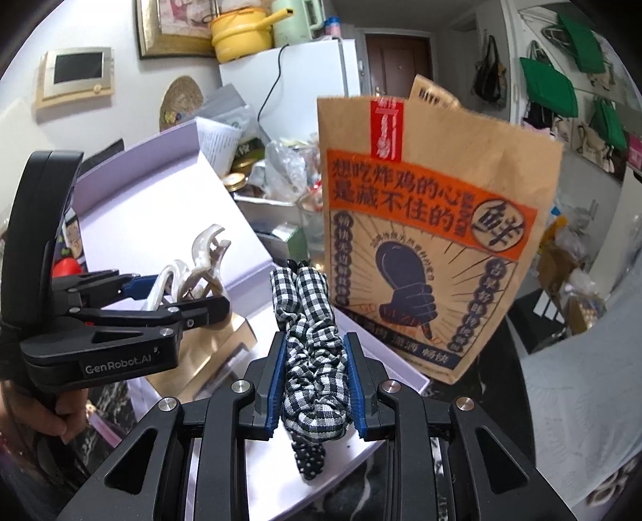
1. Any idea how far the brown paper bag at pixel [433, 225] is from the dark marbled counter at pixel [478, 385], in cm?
18.6 cm or so.
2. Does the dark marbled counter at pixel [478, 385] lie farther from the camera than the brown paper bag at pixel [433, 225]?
Yes
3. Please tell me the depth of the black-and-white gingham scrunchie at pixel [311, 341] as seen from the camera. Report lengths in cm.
Somewhere near 10.7 cm.
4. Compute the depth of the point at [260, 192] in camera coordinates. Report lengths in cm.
Roughly 38.8 cm from the viewpoint.
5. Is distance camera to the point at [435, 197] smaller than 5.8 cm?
No
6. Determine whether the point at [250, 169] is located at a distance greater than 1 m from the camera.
No
